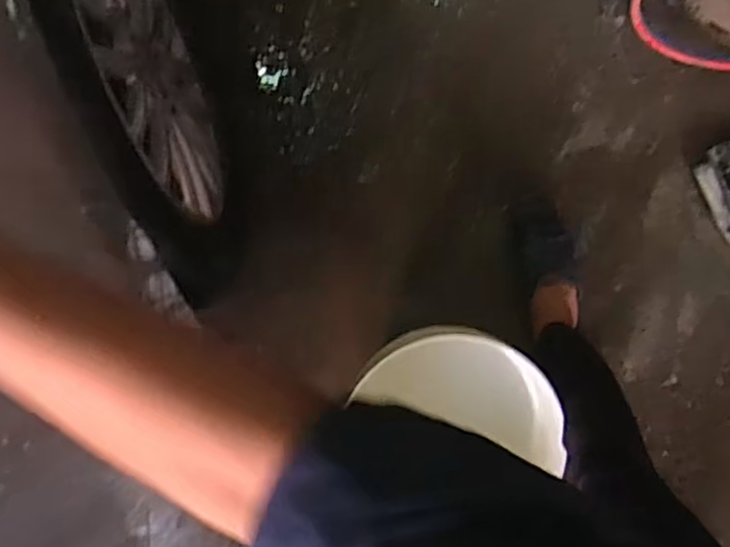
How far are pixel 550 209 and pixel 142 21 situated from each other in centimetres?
67.5

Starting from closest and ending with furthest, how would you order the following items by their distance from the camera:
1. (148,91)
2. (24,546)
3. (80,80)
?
1. (24,546)
2. (80,80)
3. (148,91)

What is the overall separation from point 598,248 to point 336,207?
0.459 metres

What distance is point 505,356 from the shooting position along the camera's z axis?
1049mm

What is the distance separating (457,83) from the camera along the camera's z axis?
1.172 meters

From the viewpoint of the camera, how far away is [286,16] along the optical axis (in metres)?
1.167

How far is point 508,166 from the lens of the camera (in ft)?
3.872

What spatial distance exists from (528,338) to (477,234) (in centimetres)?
19.7

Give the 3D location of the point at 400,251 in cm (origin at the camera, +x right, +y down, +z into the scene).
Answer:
(6.3, -3.6, 119.6)

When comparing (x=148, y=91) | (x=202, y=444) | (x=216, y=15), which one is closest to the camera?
(x=202, y=444)

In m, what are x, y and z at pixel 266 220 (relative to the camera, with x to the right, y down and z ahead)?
(-0.158, -0.087, 1.207)

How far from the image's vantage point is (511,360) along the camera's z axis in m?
1.065

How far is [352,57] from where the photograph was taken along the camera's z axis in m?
1.186

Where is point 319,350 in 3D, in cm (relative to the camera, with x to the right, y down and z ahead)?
(-7.1, 12.9, 119.1)

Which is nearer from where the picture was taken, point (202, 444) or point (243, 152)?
point (202, 444)

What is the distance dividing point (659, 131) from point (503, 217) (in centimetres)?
31.5

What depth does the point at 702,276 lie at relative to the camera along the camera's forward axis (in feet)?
3.898

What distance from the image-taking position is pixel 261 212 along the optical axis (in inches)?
47.48

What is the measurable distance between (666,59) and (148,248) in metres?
0.908

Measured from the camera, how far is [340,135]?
3.957ft

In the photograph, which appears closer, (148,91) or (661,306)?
(148,91)

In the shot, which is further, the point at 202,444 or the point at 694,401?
the point at 694,401

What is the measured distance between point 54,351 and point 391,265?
911 millimetres
